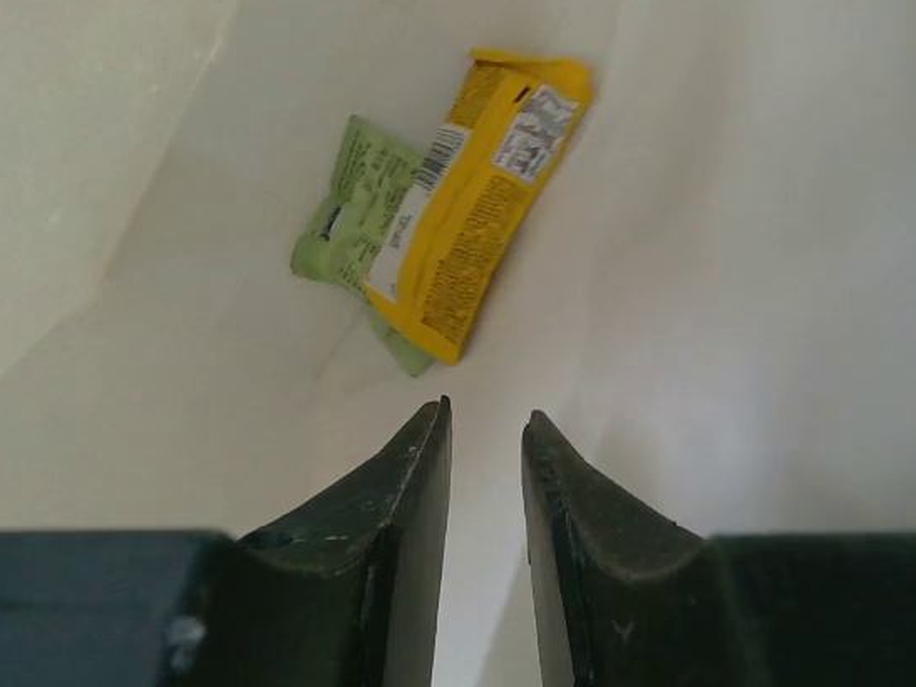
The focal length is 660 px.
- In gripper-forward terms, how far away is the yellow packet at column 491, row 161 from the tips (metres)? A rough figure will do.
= 0.16
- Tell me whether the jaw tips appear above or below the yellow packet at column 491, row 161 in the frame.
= below
